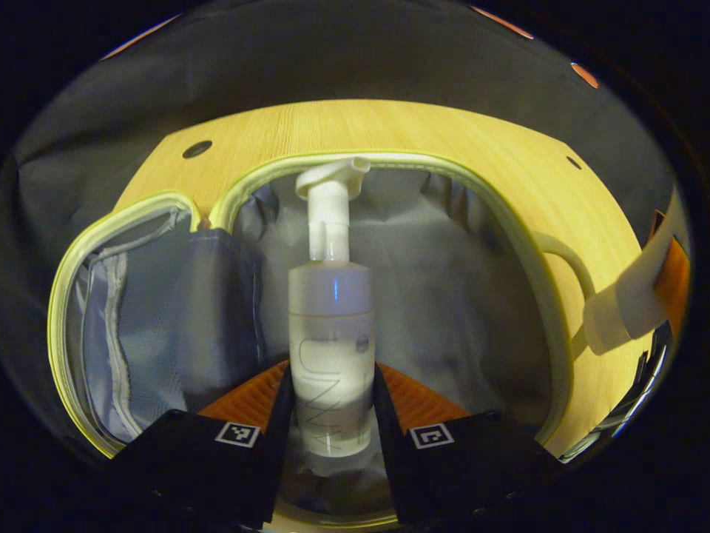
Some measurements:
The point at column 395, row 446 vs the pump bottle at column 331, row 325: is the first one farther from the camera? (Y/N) N.
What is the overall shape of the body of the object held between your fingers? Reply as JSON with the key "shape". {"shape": "cylindrical"}
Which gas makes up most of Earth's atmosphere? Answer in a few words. Nitrogen.
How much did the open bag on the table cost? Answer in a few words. Can't tell from the photo.
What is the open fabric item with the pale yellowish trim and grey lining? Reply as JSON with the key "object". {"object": "bag"}
